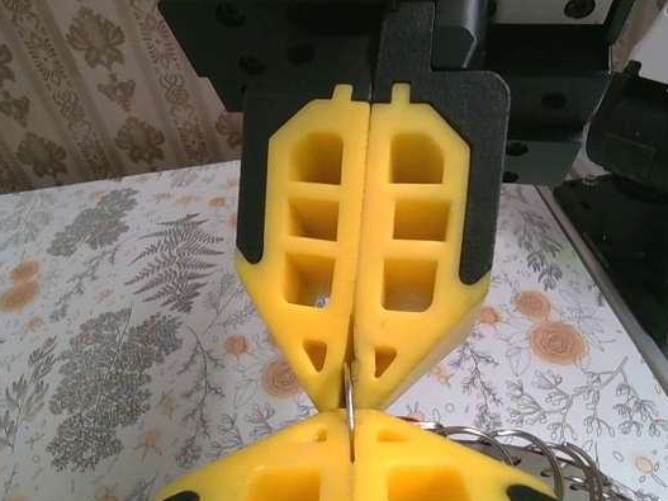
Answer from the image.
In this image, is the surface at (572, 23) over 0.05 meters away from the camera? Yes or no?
yes

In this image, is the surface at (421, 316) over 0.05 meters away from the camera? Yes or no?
yes

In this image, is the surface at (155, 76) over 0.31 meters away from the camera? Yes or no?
yes

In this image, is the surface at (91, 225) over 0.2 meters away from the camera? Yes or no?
yes

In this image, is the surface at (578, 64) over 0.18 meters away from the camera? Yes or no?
no

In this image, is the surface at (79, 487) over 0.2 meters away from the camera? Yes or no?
yes

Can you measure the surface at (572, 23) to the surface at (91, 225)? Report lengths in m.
0.575 meters

